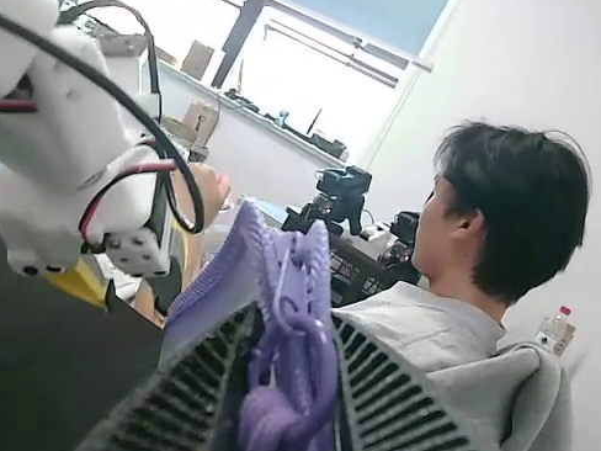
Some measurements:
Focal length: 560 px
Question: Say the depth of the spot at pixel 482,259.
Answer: 682 mm.

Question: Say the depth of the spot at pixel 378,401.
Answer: 99 mm.

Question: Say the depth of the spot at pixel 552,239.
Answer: 656 mm.

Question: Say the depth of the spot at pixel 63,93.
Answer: 202 mm.

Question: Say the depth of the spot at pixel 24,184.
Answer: 220 mm.

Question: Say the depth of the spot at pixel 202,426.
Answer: 95 mm.

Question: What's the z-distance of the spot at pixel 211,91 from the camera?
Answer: 3270 mm.

